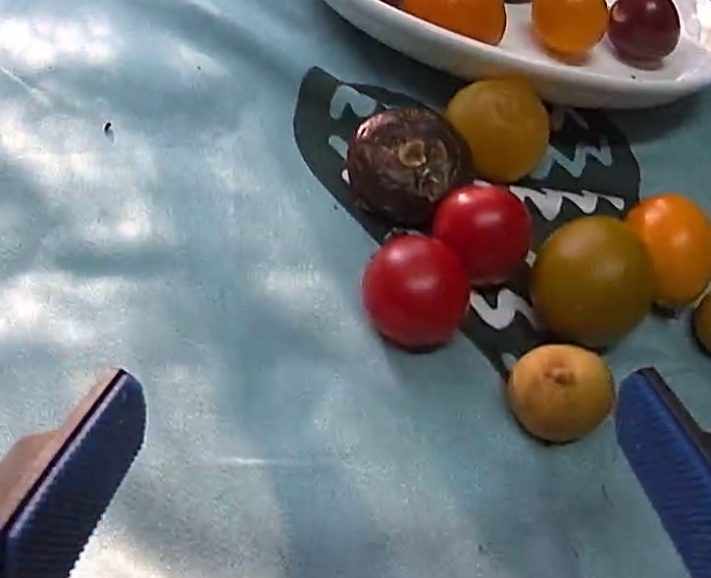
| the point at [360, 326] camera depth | 0.18 m. |
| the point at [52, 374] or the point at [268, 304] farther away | The point at [268, 304]. |
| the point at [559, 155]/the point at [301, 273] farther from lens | The point at [559, 155]. |
